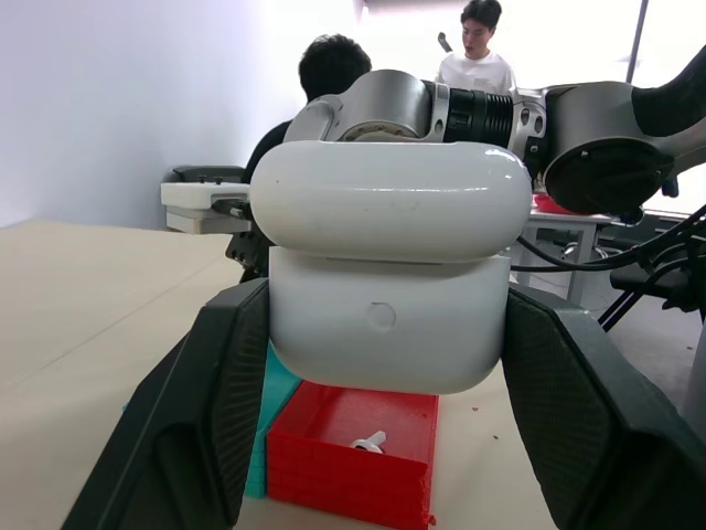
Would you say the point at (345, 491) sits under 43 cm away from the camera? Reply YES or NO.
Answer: YES
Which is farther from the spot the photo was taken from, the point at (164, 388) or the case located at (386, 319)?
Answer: That would be the case located at (386, 319).
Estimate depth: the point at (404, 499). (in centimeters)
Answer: I'd say 20.1 cm.
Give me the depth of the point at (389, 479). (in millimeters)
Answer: Maybe 202 mm.
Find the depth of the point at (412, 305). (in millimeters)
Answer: Depth: 86 mm.
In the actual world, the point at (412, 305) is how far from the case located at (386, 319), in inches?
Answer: About 0.2 in.
